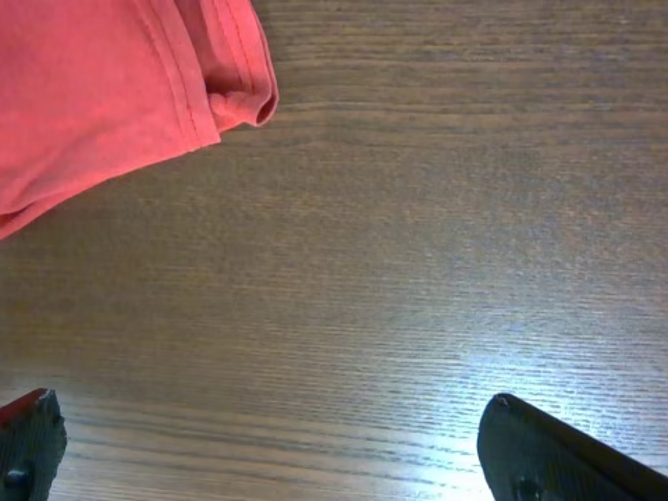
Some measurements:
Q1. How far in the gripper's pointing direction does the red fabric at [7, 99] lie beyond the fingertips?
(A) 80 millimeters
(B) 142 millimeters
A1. B

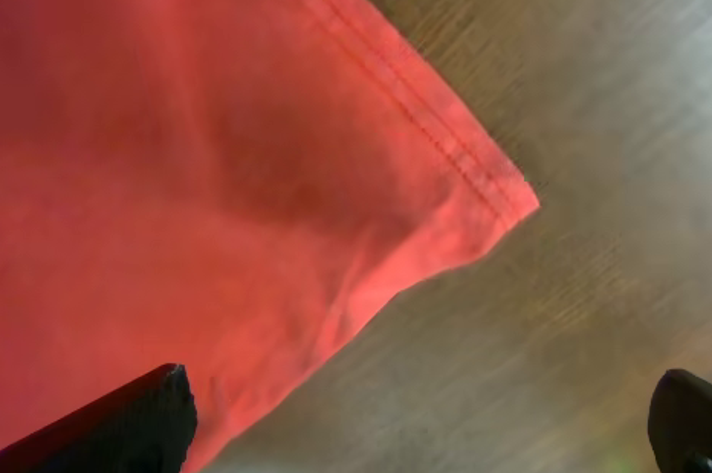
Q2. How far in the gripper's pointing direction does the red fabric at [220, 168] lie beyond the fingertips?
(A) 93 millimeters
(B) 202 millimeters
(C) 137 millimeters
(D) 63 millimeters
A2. A

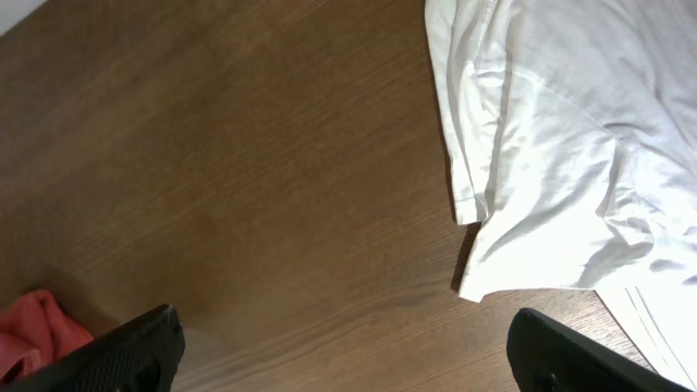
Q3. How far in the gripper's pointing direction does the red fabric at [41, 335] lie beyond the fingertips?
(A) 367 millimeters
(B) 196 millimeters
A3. B

